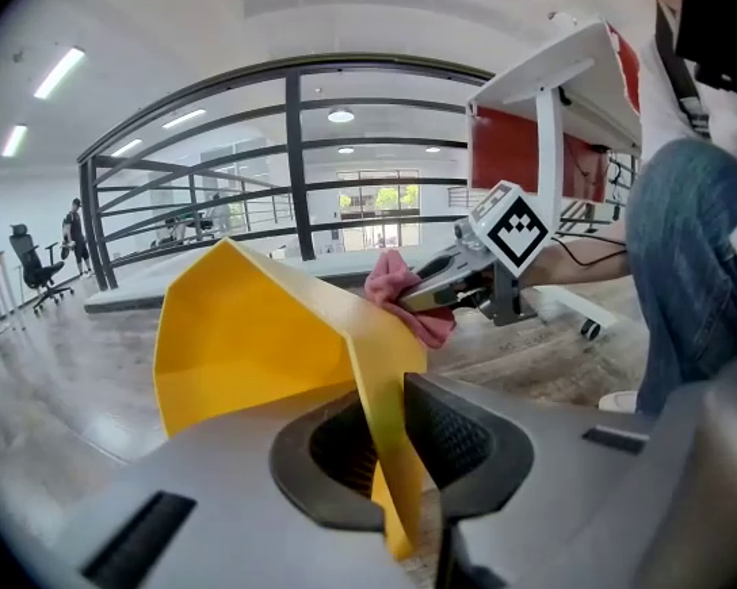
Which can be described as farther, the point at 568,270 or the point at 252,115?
the point at 252,115

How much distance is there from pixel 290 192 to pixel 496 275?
856 millimetres

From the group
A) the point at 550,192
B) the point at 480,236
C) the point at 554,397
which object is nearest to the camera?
the point at 480,236

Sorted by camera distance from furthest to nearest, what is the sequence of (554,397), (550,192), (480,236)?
(550,192), (554,397), (480,236)

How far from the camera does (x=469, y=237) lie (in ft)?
0.699

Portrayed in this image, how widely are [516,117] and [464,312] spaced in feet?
2.944

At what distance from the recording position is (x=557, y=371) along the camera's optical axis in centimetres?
32.2

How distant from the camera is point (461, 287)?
209 millimetres

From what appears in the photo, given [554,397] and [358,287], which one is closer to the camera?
[554,397]

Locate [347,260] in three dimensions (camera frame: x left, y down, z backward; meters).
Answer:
(0.093, -0.148, -0.890)

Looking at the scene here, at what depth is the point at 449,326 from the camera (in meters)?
0.254

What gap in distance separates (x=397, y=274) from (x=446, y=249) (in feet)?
0.300

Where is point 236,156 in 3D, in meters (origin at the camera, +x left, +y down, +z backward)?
(0.581, -0.570, -0.694)

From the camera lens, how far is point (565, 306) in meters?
0.525

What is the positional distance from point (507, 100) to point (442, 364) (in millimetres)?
917

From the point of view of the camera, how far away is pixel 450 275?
210mm

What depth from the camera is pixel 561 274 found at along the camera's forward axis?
0.700ft

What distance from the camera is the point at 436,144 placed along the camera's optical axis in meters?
0.729

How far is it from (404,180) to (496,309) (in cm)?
76.9

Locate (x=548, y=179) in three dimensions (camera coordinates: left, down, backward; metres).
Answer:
(-0.548, -0.351, -0.431)

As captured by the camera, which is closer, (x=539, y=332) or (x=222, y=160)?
(x=539, y=332)

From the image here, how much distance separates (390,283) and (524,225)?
15.2 centimetres

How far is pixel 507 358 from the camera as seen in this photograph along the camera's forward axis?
0.395 m
